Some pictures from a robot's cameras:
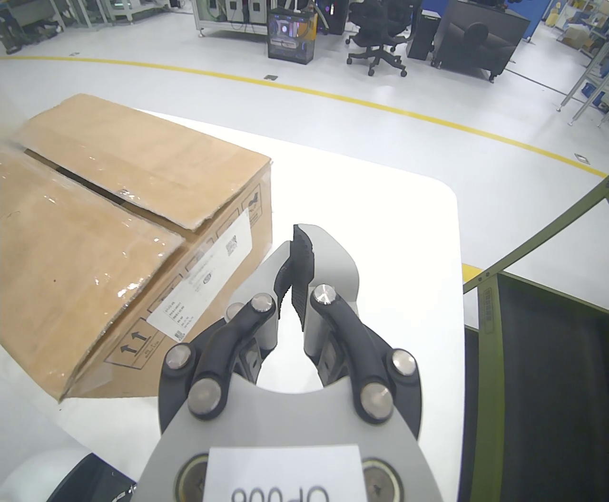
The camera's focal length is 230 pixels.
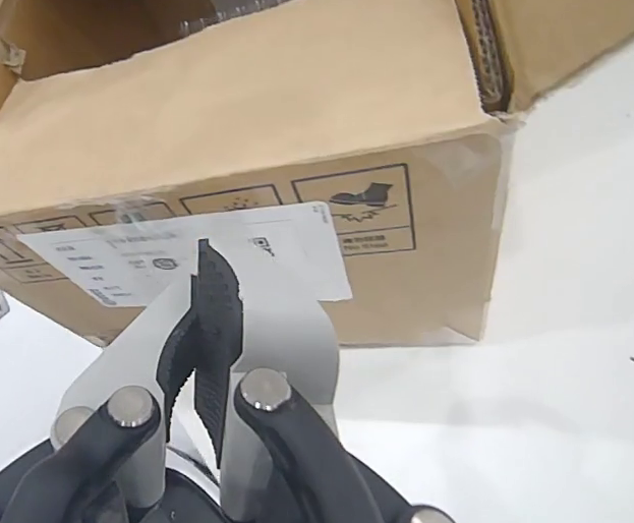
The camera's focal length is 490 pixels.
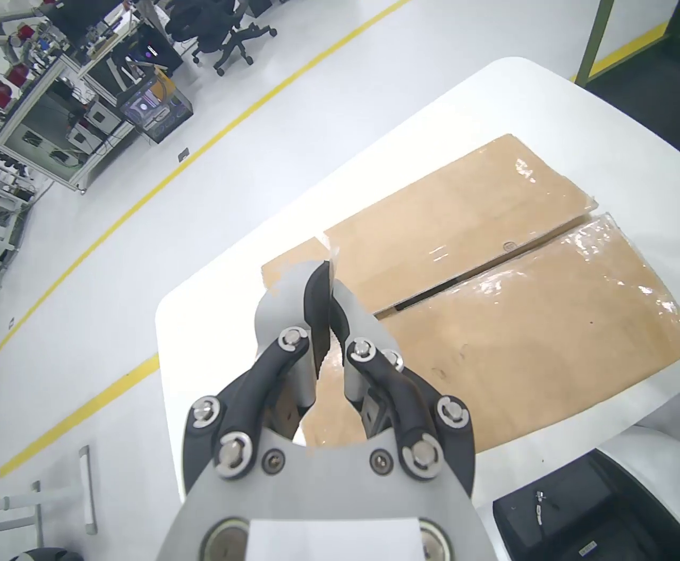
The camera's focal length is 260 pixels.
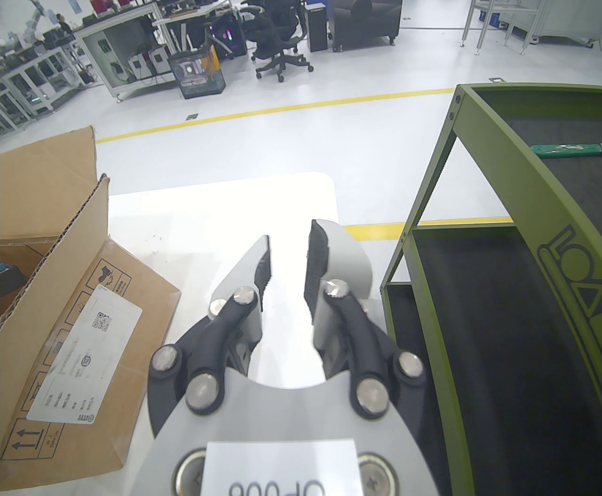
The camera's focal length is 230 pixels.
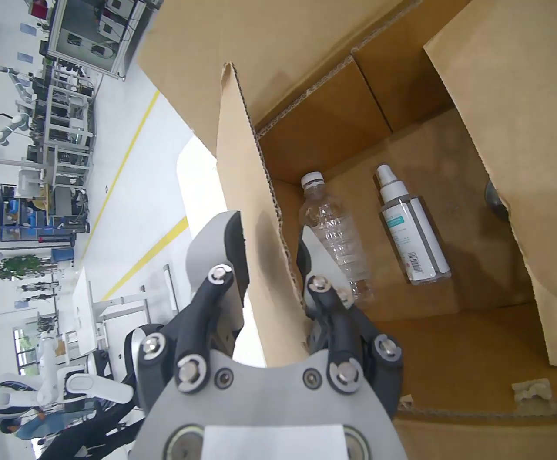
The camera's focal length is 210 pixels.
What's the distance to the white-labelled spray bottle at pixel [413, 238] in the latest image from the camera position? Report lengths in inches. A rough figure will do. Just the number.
8

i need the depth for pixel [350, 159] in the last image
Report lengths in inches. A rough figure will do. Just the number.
11

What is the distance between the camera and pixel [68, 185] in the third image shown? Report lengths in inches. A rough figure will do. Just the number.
103

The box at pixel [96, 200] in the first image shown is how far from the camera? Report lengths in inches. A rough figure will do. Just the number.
7

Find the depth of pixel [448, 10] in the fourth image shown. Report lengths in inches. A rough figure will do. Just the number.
134

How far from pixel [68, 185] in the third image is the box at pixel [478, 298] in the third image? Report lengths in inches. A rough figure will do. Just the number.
159

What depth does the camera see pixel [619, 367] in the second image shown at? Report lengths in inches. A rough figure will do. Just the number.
10

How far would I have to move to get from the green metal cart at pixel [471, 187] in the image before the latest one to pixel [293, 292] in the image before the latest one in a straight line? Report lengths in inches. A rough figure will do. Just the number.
54

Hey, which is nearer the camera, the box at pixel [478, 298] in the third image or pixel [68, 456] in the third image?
box at pixel [478, 298] in the third image

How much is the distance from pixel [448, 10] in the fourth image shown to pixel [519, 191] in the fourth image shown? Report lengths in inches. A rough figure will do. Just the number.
221

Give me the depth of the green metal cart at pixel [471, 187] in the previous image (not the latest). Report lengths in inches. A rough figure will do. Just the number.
47

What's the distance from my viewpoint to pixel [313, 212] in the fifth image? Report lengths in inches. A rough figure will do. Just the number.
11

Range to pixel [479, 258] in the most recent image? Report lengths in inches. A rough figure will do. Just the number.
8

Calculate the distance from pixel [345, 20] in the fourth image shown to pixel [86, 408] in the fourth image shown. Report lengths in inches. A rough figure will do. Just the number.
143

